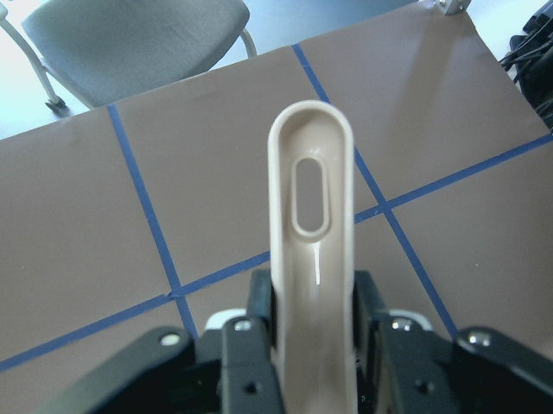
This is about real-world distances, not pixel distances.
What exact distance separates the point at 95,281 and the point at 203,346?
344 millimetres

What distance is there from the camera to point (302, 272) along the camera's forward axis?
0.541ft

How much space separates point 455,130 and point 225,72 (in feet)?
0.947

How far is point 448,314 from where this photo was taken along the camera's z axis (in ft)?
1.342

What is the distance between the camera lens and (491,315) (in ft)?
1.347

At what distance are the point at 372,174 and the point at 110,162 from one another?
0.297 meters

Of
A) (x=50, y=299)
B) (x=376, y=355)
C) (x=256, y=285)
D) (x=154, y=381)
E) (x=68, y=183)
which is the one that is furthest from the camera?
(x=68, y=183)

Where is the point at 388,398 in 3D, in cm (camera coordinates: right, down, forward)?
(2.3, 4.3, 9.0)

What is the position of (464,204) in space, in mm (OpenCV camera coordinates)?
(202, -1, 451)

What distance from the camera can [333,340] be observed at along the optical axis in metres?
0.152

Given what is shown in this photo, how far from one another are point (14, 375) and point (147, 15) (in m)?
0.797

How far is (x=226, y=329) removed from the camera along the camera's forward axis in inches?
4.29

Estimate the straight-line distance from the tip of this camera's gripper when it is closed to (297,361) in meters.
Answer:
0.024

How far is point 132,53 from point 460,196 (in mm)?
755

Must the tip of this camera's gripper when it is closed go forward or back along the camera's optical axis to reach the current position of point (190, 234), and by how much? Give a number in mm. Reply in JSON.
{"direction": "forward", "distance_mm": 270}

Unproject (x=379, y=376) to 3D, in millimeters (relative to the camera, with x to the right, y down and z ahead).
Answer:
(25, 45, 106)

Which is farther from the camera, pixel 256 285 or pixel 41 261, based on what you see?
pixel 41 261

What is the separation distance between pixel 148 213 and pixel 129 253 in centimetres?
4.7

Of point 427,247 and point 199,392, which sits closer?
point 199,392

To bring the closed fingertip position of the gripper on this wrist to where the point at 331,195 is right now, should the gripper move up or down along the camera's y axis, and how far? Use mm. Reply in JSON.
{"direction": "up", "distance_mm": 43}

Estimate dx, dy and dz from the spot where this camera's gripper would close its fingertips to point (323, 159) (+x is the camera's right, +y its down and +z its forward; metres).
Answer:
(0.005, -0.058, 0.010)

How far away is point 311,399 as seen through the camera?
0.160 m

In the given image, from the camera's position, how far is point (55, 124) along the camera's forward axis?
471 mm

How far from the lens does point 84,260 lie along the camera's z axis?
416 mm

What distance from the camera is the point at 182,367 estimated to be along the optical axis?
0.101 metres

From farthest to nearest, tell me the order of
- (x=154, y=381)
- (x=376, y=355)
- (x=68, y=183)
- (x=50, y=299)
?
(x=68, y=183) > (x=50, y=299) > (x=376, y=355) > (x=154, y=381)
